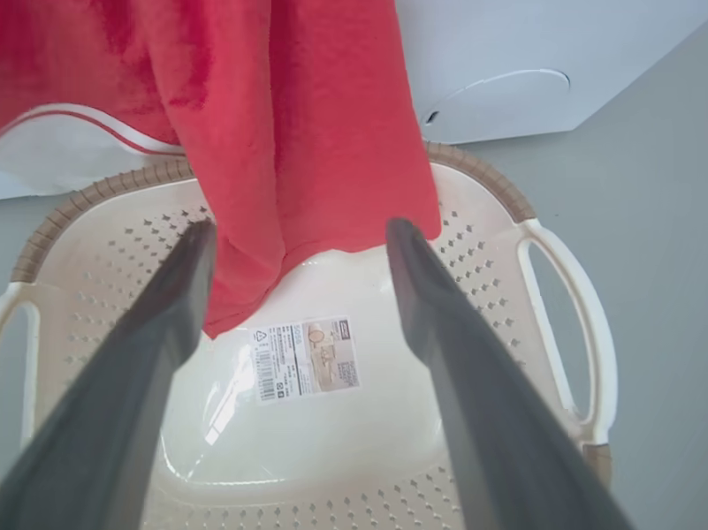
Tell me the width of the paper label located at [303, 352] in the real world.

5.7 cm.

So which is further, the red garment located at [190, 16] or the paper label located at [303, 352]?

The paper label.

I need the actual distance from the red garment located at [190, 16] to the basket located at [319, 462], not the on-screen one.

32.0 cm.

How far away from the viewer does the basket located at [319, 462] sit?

33.0 cm.

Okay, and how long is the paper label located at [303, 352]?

8.2 cm.

